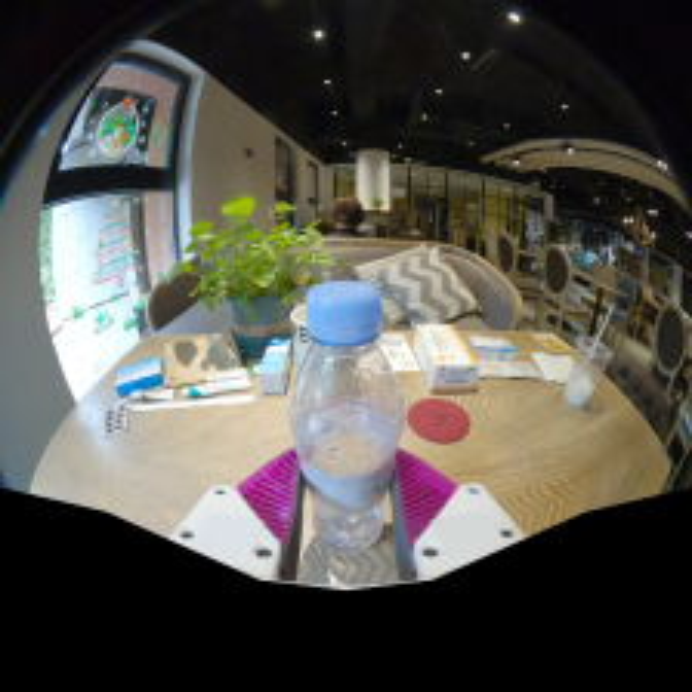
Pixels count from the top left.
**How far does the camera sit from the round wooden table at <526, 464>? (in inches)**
Approximately 10.0 in.

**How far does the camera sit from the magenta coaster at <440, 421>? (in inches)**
Approximately 13.4 in.

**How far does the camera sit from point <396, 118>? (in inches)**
Approximately 126.6 in.

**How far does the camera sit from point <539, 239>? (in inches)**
Approximately 198.5 in.

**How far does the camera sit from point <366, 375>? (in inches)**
Approximately 3.6 in.

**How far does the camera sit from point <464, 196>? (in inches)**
Approximately 200.5 in.

